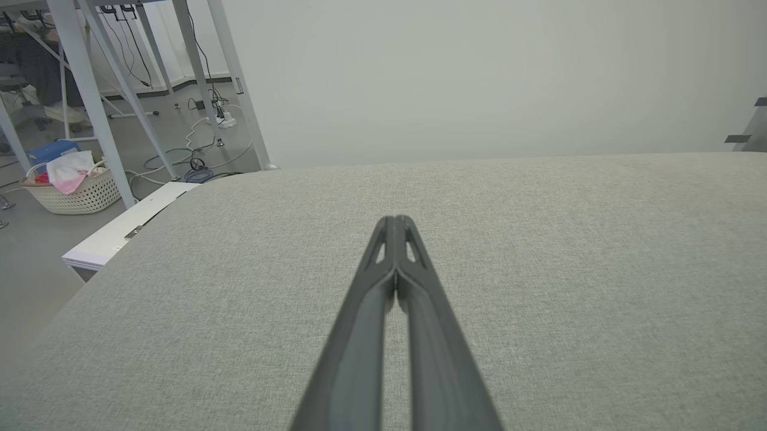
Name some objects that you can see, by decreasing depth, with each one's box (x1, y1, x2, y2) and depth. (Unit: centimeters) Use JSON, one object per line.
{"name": "blue cable", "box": [184, 168, 214, 183], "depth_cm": 130.8}
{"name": "white laundry basket", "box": [20, 161, 120, 214], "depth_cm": 106.2}
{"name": "pink and white cloth", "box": [47, 150, 105, 195], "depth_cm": 104.7}

